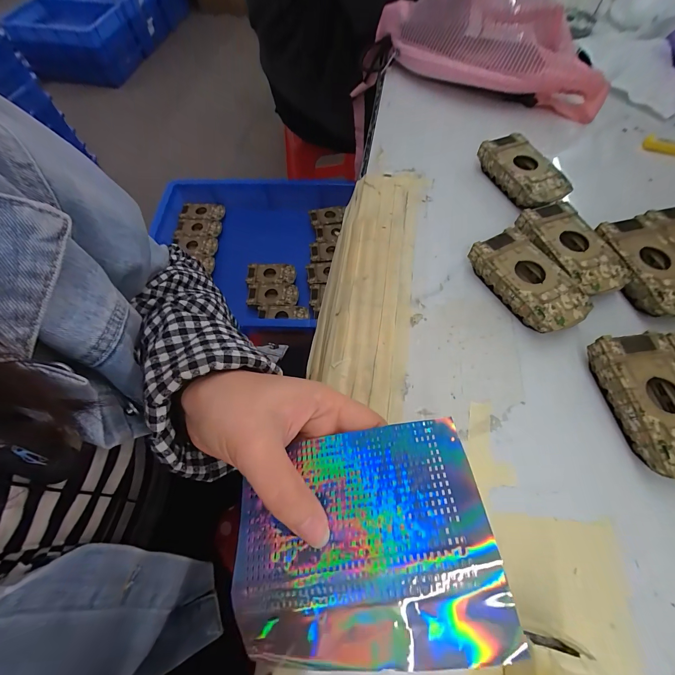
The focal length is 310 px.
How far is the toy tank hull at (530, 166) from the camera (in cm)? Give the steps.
Edges: (488, 140), (551, 203)
True size ~ 9.4 cm
Size in pixels = sqrt((551 - 488)**2 + (203 - 140)**2) = 89 px
Distance = focal length * true size / size in pixels = 310 * 9.4 / 89 = 32.7 cm
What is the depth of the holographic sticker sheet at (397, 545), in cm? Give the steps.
Edges: (230, 596), (513, 596)
True size ~ 13.6 cm
Size in pixels = 513 - 230 = 283 px
Distance = focal length * true size / size in pixels = 310 * 13.6 / 283 = 14.9 cm
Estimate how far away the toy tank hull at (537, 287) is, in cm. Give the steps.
Edges: (486, 240), (573, 326)
True size ~ 10.3 cm
Size in pixels = sqrt((573 - 486)**2 + (326 - 240)**2) = 122 px
Distance = focal length * true size / size in pixels = 310 * 10.3 / 122 = 26.2 cm
